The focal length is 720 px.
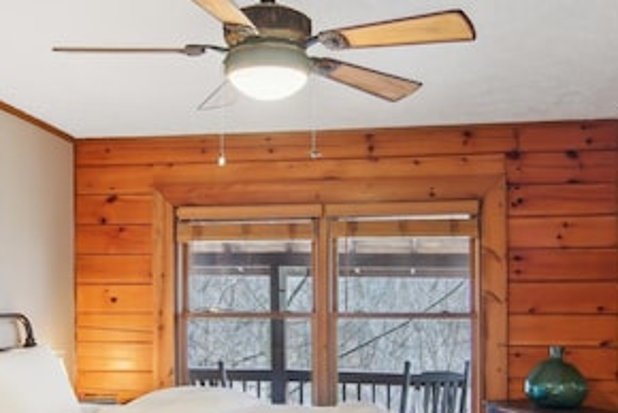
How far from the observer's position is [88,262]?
503 cm

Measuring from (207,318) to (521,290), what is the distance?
2.09 metres

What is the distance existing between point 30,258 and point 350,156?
2.15 meters

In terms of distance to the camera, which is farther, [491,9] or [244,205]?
[244,205]

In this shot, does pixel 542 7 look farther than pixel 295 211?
No

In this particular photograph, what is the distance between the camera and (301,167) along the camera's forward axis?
16.0ft

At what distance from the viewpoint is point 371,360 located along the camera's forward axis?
476cm

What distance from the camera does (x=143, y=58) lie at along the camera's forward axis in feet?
11.1

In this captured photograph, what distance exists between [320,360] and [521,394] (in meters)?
1.30

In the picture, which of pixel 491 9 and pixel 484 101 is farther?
pixel 484 101

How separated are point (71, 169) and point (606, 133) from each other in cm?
354

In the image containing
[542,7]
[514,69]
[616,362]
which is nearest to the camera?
[542,7]

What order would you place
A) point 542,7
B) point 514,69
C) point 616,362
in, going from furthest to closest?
1. point 616,362
2. point 514,69
3. point 542,7

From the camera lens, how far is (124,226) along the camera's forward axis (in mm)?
5032

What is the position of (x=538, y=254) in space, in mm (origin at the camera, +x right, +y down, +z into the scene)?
(1449, 314, 4604)

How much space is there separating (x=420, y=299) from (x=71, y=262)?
2425 mm

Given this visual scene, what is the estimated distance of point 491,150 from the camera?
473 cm

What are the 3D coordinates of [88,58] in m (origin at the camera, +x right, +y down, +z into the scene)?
(-1.01, -0.67, 3.37)

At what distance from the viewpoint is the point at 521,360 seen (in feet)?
14.9

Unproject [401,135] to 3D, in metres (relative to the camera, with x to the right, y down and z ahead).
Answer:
(0.60, -0.45, 4.82)

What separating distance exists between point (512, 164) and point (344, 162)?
42.4 inches

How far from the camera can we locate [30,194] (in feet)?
14.7

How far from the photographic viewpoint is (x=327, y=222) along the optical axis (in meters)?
4.86
